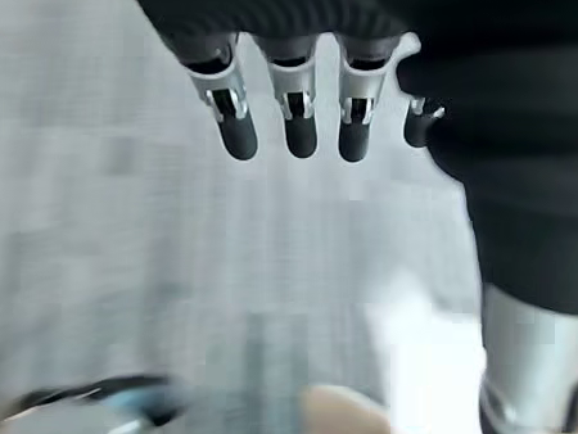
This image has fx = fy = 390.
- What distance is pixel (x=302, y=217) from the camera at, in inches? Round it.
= 29
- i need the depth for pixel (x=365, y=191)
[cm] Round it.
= 79
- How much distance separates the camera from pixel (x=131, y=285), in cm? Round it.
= 65
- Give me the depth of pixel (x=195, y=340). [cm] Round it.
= 65
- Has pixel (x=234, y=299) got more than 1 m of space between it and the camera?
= No.
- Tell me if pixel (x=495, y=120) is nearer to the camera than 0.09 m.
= Yes.
